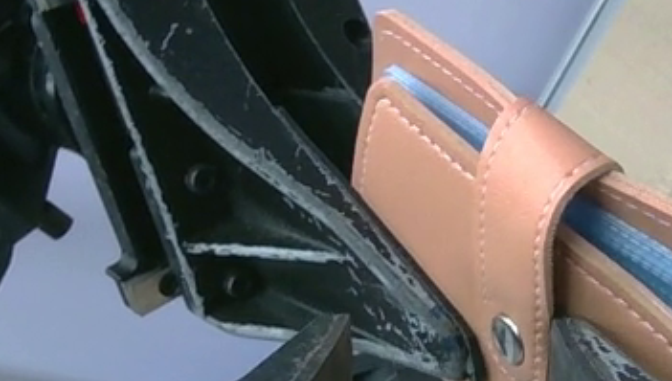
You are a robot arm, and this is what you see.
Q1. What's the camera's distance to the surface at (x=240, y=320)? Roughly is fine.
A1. 21 cm.

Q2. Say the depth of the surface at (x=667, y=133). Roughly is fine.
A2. 49 cm.

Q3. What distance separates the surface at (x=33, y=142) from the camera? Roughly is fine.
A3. 30 cm.

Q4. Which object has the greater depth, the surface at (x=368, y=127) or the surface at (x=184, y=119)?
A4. The surface at (x=184, y=119).

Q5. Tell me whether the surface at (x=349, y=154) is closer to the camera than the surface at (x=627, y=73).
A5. Yes.

